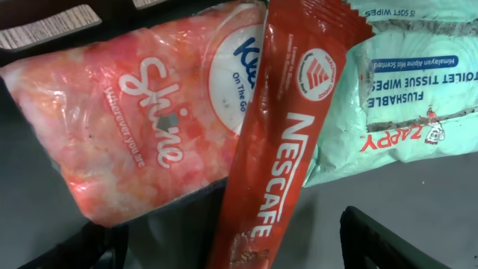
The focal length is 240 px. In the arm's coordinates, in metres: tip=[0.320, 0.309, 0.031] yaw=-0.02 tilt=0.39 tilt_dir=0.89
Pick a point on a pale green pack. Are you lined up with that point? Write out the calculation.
Pale green pack: pixel (402, 116)
Spot straight below the gripper: (237, 221)
Gap right in the image ≈ 0.064 m
Gap up in the image ≈ 0.041 m
Image right, in the arm's axes = (cos(yaw), sin(yaw)) = (cos(-0.02), sin(-0.02)) = (1.000, -0.020)
Image up, in the arm's axes = (-sin(yaw), cos(yaw)) = (0.020, 1.000)
Move = gap right * image right + gap up * image up = 0.064 * (1.000, -0.020) + 0.041 * (0.020, 1.000) = (0.065, 0.040) m
Target = tip + move = (0.320, 0.309) + (0.065, 0.040) = (0.385, 0.349) m
Distance to move = sqrt(0.065^2 + 0.040^2) = 0.076 m
Lined up (within 0.02 m)? 0.076 >= 0.02, so no
